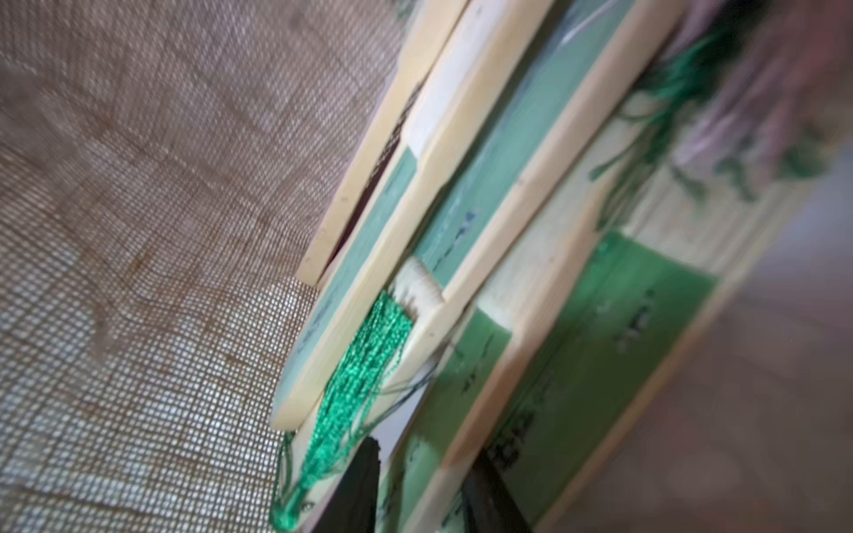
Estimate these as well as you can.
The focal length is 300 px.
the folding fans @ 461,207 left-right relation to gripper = right
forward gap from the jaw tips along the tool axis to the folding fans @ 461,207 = 0.9 in
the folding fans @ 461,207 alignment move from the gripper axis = 0.5 in right, then 2.6 in up
